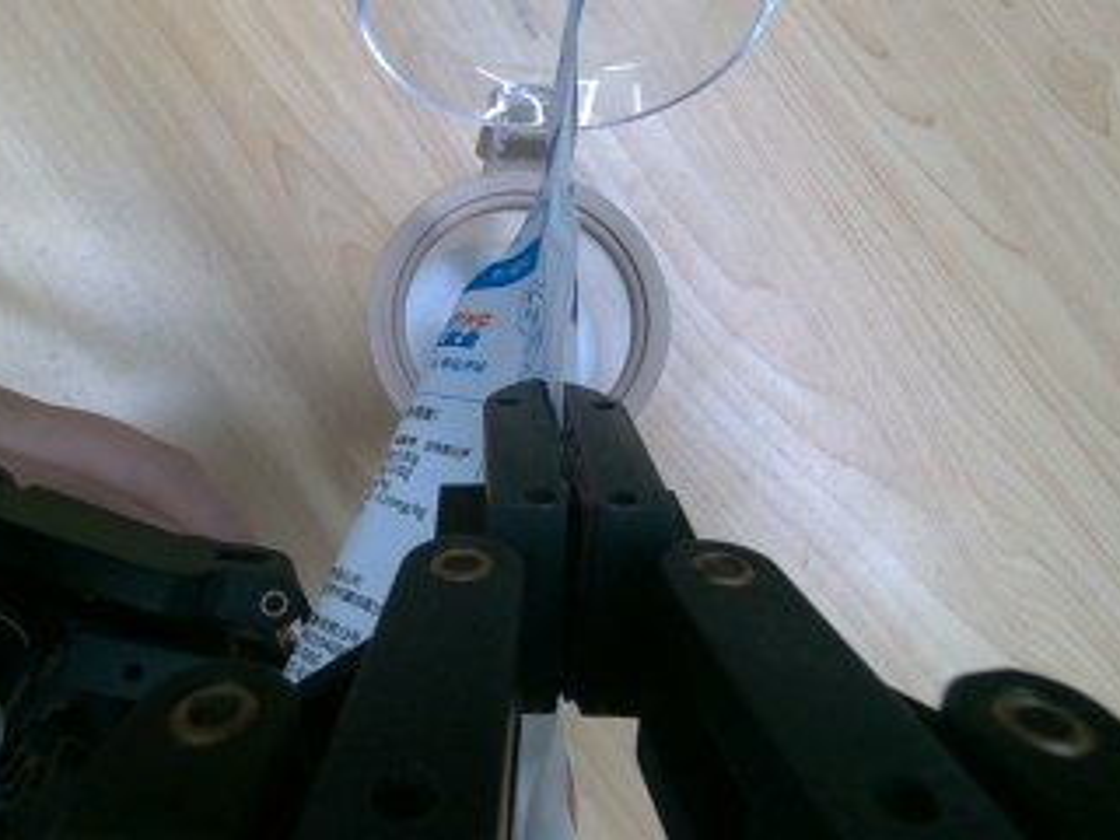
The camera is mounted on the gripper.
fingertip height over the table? To bring its tips level with the table, the hand must descend 0.176 metres.
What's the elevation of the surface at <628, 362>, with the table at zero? Measured up from the table, the surface at <628, 362> is at 0.093 metres.
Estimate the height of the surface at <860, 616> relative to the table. Measured up from the table, the surface at <860, 616> is at 0.000 metres.
